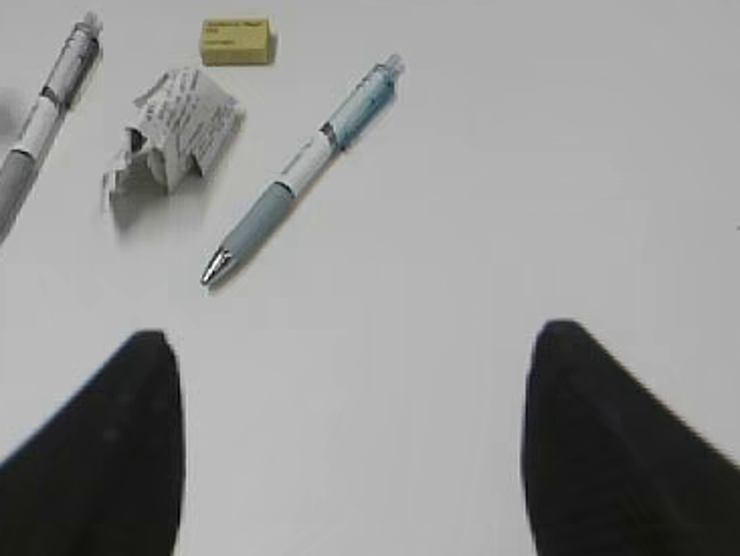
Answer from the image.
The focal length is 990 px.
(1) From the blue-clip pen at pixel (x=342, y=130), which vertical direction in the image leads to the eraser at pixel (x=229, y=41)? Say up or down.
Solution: Up.
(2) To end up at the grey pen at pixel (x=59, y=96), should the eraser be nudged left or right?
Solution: Left.
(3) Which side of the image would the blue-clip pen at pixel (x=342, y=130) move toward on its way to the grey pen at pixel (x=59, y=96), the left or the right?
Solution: Left.
